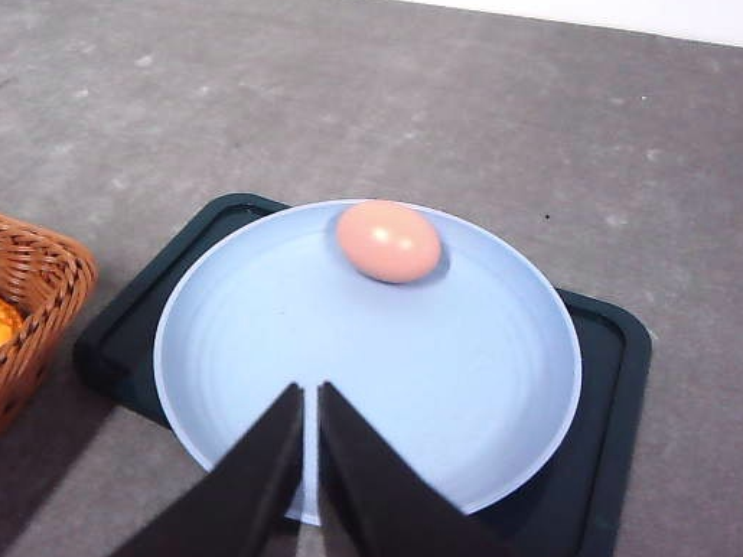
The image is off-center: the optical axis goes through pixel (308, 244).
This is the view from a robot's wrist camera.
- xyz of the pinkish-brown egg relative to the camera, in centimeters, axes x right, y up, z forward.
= (4.1, 0.3, 34.1)
